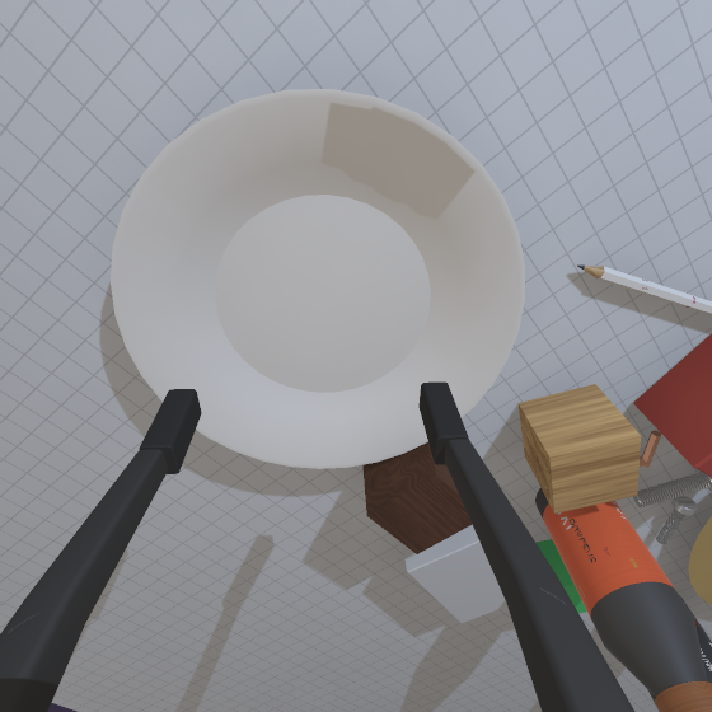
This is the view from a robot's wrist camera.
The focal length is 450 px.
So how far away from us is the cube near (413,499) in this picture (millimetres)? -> approximately 263 mm
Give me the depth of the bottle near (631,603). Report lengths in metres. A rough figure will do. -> approximately 0.25 m
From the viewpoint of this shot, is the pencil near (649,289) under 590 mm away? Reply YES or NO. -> YES
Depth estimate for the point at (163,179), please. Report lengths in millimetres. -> approximately 194 mm
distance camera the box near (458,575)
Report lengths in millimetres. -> approximately 330 mm
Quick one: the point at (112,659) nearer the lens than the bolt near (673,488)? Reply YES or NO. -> NO
